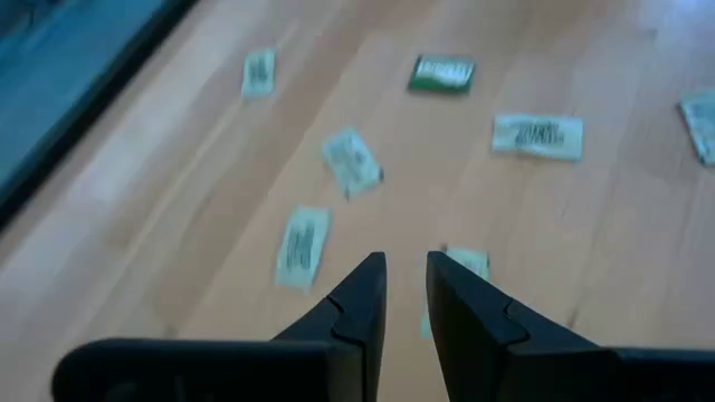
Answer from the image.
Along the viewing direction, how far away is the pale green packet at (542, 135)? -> About 27.6 cm.
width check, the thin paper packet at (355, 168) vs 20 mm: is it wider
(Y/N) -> Y
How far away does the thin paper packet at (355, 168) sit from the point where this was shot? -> About 29.8 cm.
